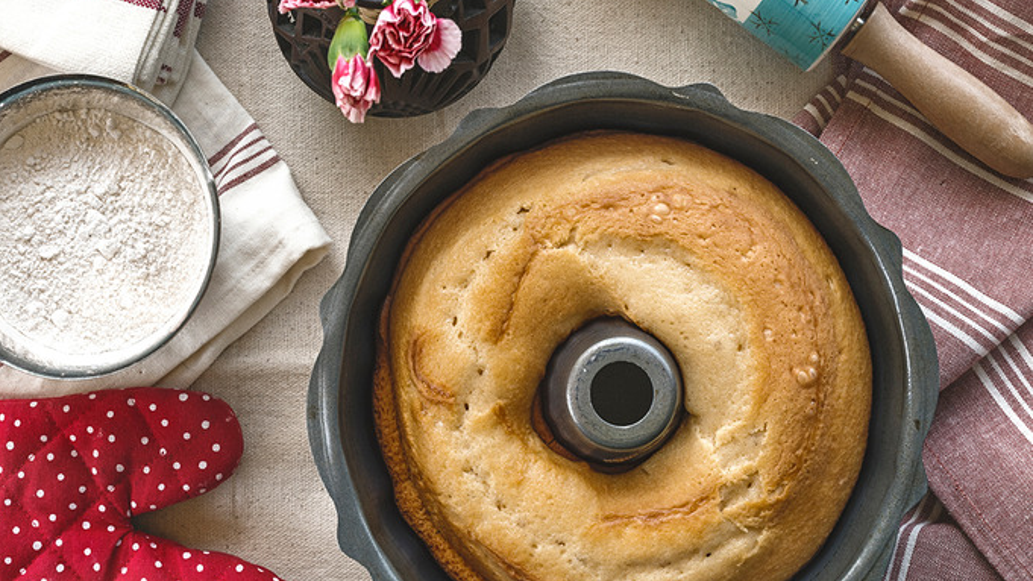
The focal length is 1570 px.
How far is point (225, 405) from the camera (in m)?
0.79
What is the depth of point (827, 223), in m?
0.64
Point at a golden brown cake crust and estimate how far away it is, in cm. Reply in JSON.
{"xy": [719, 342], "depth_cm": 60.6}
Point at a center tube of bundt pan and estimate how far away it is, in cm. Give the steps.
Location: (612, 395)
Opposite edges: (610, 317), (613, 471)
Apparent size = √((613 - 610)² + (471 - 317)²) = 154 px
Actual size ≈ 6.0 cm
Depth = focal length · actual size / apparent size = 1570 · 6.0 / 154 = 61.2 cm
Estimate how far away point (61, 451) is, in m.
0.79
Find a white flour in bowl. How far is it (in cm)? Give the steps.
Location: (87, 229)
Opposite edges: (17, 132), (156, 329)
Apparent size = √((156 - 17)² + (329 - 132)²) = 241 px
Actual size ≈ 11.8 cm
Depth = focal length · actual size / apparent size = 1570 · 11.8 / 241 = 76.9 cm
